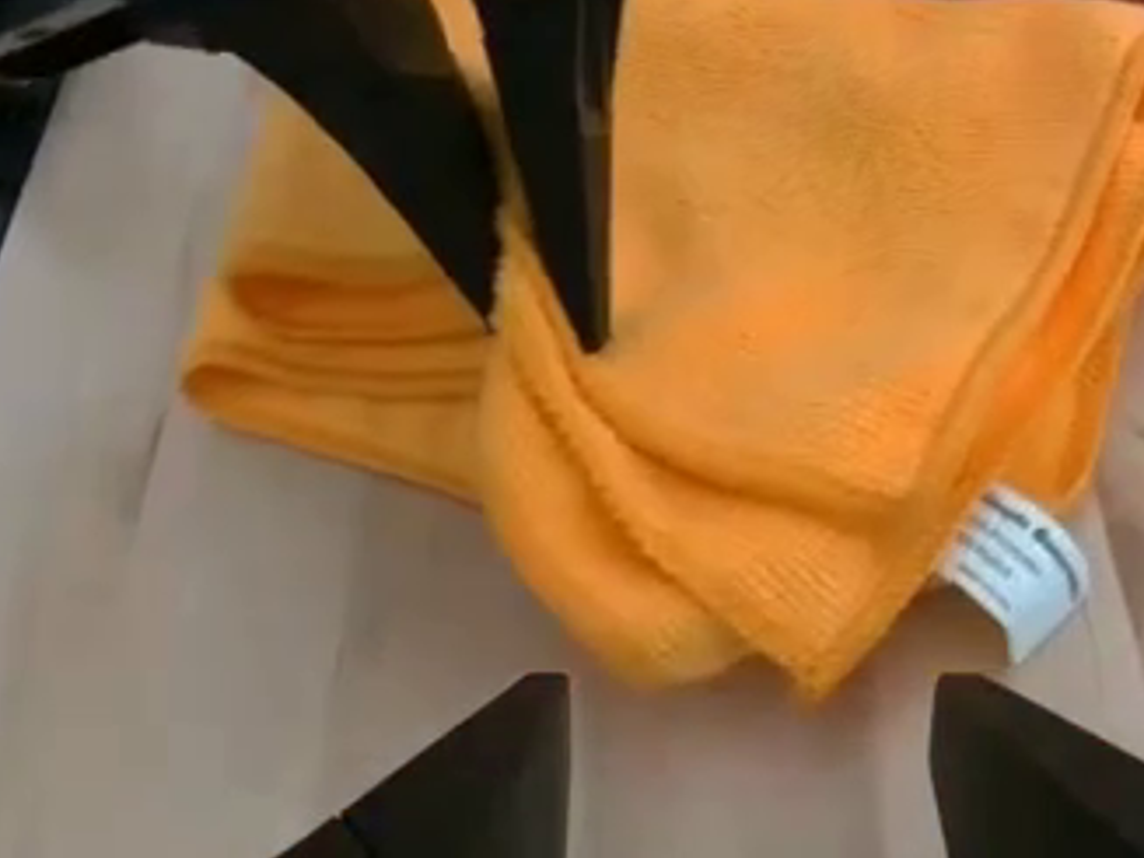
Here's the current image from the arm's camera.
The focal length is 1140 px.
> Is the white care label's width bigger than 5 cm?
No.
